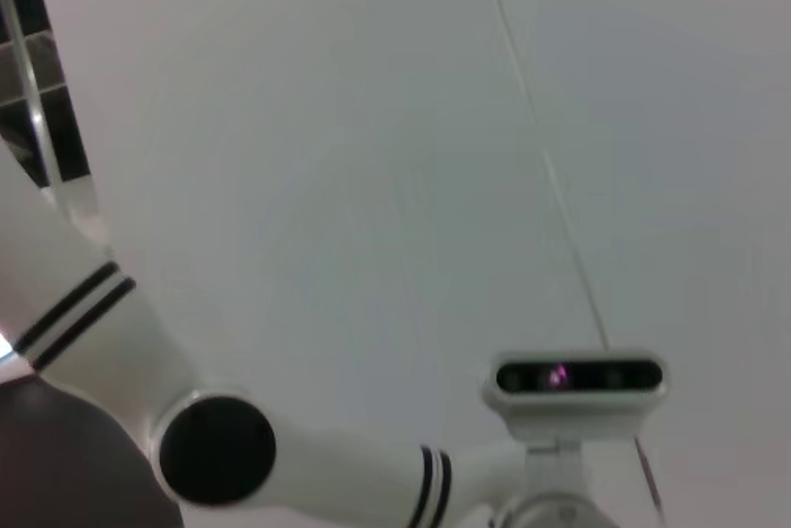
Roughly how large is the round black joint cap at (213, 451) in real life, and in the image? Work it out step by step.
Real size ~ 5.9 cm
Edges: (160, 451), (274, 451)
Size in the image = 274 - 160 = 114 px
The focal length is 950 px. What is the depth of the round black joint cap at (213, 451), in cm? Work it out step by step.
Distance from the camera = focal length * real size / size in the image = 950 * 5.9 / 114 = 49.2 cm
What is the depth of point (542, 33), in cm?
93.2
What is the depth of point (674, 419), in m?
0.90
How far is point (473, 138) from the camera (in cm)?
92.4
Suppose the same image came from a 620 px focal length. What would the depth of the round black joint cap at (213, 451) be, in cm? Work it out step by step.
Distance from the camera = focal length * real size / size in the image = 620 * 5.9 / 114 = 32.1 cm
